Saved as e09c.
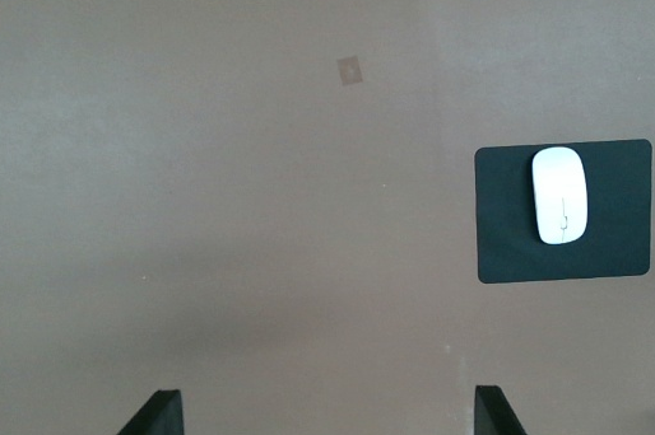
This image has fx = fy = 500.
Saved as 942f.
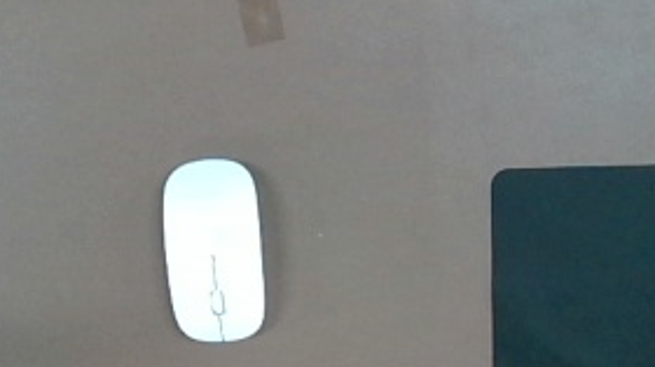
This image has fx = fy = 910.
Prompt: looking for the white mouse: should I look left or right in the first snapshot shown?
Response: right

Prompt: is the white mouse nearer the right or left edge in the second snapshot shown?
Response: left

